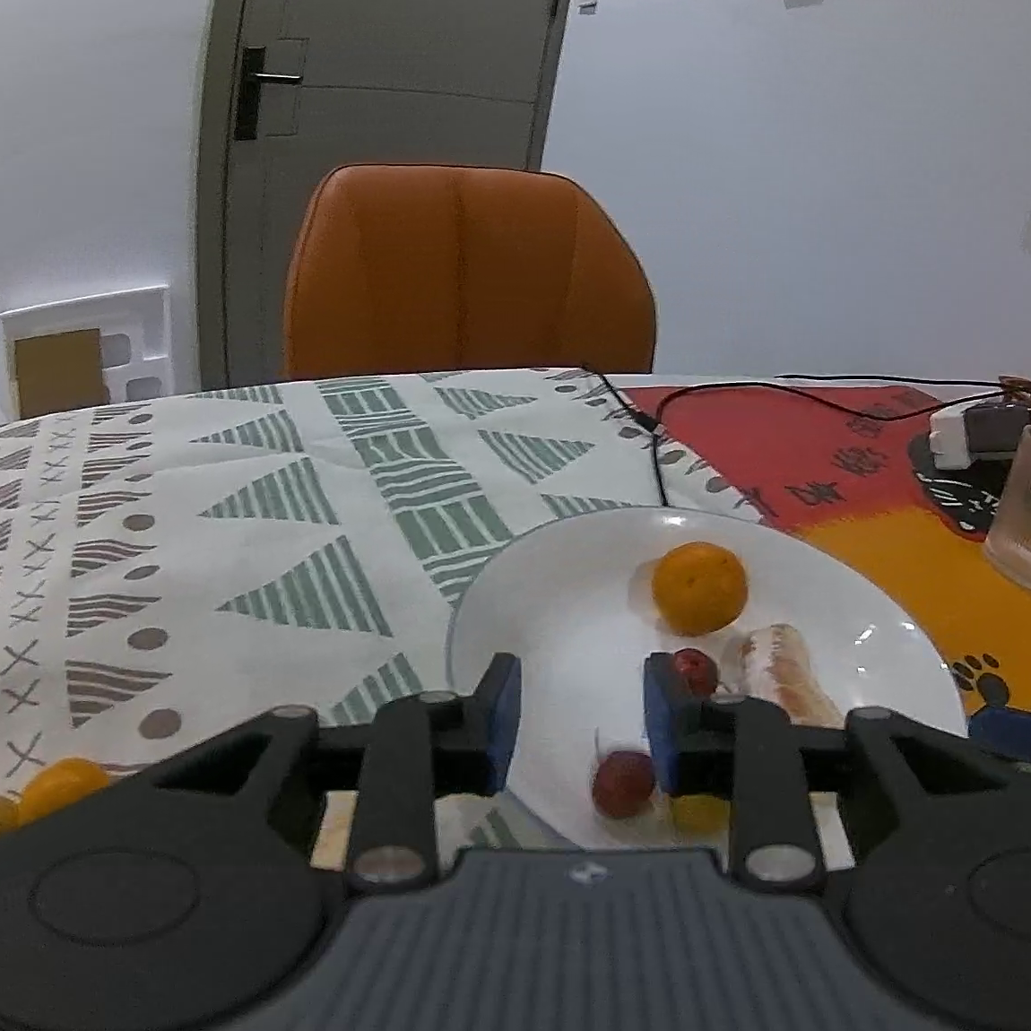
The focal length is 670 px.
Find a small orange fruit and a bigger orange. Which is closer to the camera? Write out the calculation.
Small orange fruit: pixel (66, 780), depth ≈ 14.5 cm
Bigger orange: pixel (699, 582), depth ≈ 28.7 cm
Depths: 14.5 < 28.7
Closer: small orange fruit
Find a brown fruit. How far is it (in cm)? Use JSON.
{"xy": [625, 780], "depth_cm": 21.0}
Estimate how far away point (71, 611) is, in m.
0.235
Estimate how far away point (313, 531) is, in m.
0.322
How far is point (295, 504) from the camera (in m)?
0.339
